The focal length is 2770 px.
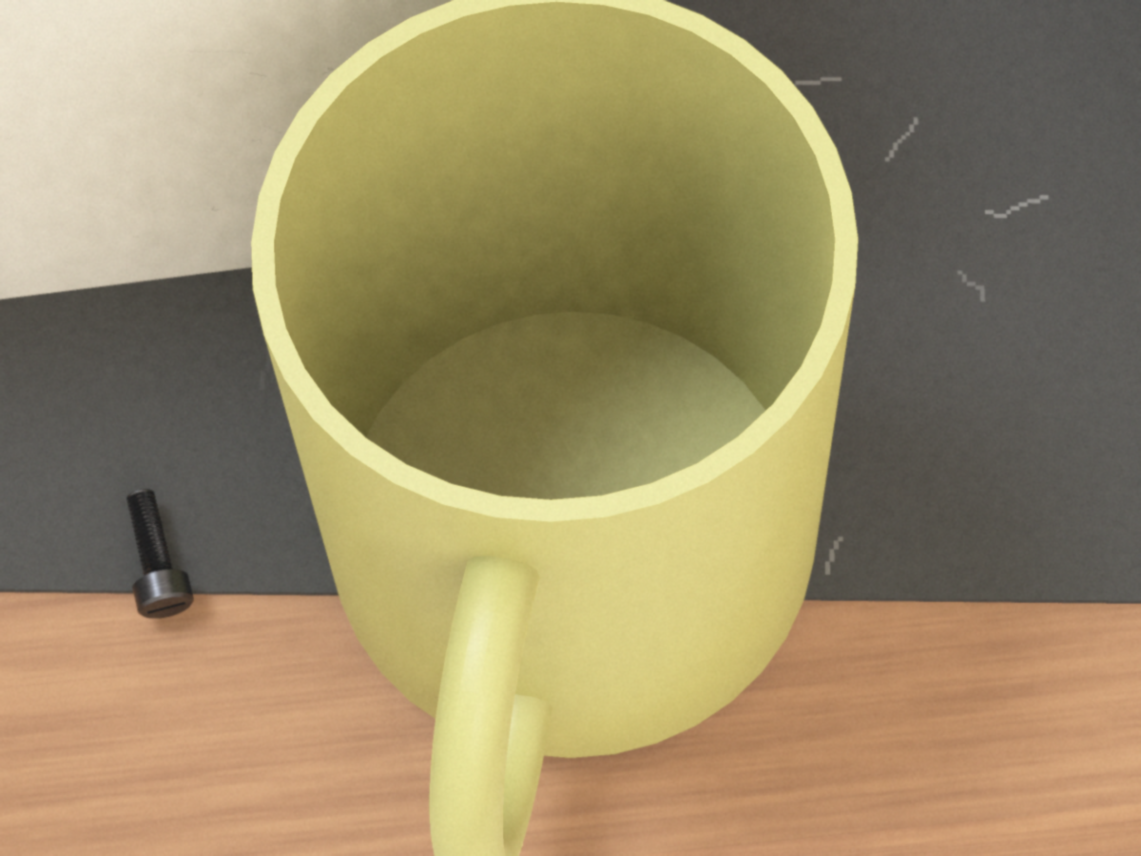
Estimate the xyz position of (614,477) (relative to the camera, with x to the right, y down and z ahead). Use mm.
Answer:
(7, 8, 466)

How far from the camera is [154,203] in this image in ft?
1.522

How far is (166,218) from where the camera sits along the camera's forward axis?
18.47 inches

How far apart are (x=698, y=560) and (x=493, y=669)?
37mm

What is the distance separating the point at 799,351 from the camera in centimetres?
43.0

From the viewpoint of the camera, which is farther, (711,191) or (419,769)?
(419,769)

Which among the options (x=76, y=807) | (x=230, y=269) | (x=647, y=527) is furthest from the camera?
(x=230, y=269)

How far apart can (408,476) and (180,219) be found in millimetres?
125

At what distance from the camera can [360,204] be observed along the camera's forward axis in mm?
414

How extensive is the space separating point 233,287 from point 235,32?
0.076 metres

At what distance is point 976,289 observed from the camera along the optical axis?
1.586ft

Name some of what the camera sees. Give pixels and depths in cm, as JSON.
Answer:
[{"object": "mug", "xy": [552, 349], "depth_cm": 47.6}]

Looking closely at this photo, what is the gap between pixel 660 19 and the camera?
0.388 metres

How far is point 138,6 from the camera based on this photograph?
16.17 inches

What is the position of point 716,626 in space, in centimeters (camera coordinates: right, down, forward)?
(2.2, 3.0, 41.4)

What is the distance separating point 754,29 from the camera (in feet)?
1.660

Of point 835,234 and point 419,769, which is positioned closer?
point 835,234

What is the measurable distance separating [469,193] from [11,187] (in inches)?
3.07
